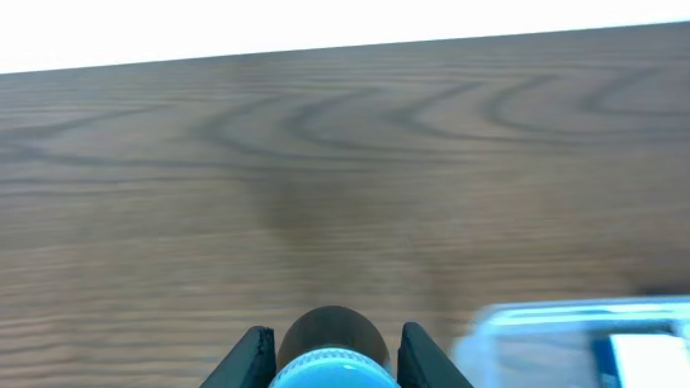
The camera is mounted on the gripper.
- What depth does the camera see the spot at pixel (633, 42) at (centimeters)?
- 49 cm
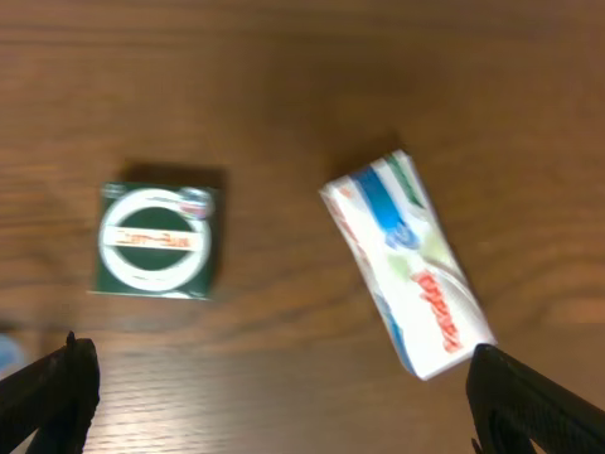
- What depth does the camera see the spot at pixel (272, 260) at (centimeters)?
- 25 cm
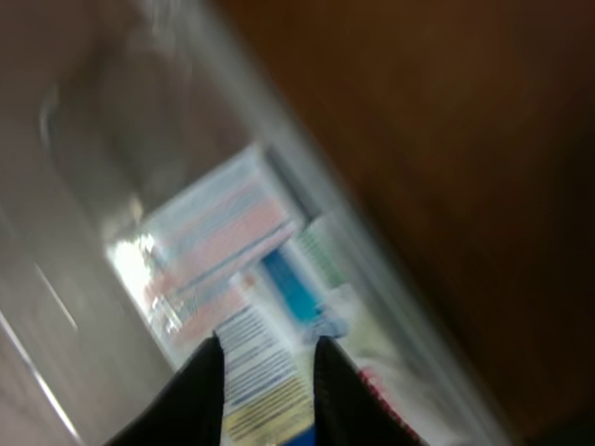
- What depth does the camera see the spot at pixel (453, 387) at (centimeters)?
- 25 cm
